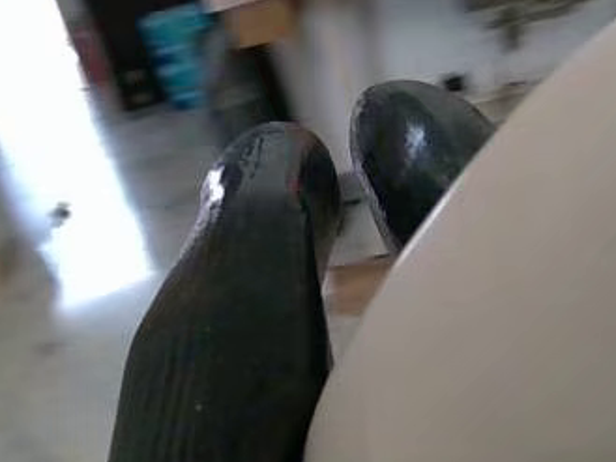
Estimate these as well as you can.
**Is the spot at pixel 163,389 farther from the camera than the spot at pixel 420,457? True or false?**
true

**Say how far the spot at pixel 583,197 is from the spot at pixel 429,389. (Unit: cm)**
About 2.7 centimetres apart.

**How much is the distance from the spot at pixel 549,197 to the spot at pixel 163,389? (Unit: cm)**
That's roughly 6.4 centimetres.

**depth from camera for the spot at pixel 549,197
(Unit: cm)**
8.1 centimetres, roughly.

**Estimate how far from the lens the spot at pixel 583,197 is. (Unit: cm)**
Looks like 7.7 centimetres.

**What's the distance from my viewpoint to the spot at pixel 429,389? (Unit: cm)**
Estimated at 8.6 centimetres.

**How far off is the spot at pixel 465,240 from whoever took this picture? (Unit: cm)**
That's 9.0 centimetres.

